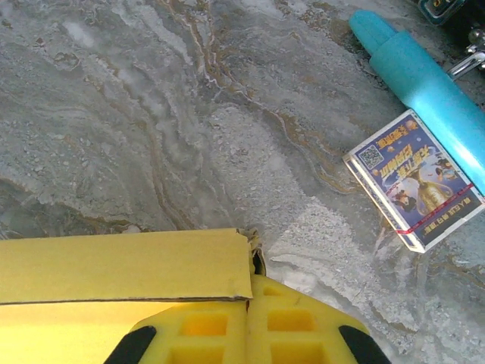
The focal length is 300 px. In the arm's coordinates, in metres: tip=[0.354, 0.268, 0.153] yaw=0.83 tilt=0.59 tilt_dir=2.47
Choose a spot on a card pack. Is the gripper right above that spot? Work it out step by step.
Card pack: pixel (413, 178)
Where the gripper would land: (254, 255)
Error right in the image ≈ 0.117 m
Error up in the image ≈ 0.054 m
Image right, in the arm's axes = (cos(yaw), sin(yaw)) = (cos(0.83), sin(0.83)) = (0.675, 0.738)
Image up, in the arm's axes = (-sin(yaw), cos(yaw)) = (-0.738, 0.675)
Move = error right × image right + error up × image up = 0.117 × (0.675, 0.738) + 0.054 × (-0.738, 0.675) = (0.039, 0.123) m
New position = tip + move = (0.354, 0.268) + (0.039, 0.123) = (0.393, 0.391) m
Distance to move = √(0.039² + 0.123²) = 0.129 m
Lined up (within 0.02 m)? 0.129 ≥ 0.02, so no
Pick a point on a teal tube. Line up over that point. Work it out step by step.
Teal tube: pixel (424, 83)
Where the gripper would land: (254, 255)
Error right in the image ≈ 0.125 m
Error up in the image ≈ 0.120 m
Image right, in the arm's axes = (cos(yaw), sin(yaw)) = (cos(0.83), sin(0.83)) = (0.675, 0.738)
Image up, in the arm's axes = (-sin(yaw), cos(yaw)) = (-0.738, 0.675)
Move = error right × image right + error up × image up = 0.125 × (0.675, 0.738) + 0.120 × (-0.738, 0.675) = (-0.004, 0.173) m
New position = tip + move = (0.354, 0.268) + (-0.004, 0.173) = (0.350, 0.441) m
Distance to move = √((-0.004)² + 0.173²) = 0.173 m
Already lined up (within 0.02 m)? 0.173 ≥ 0.02, so no
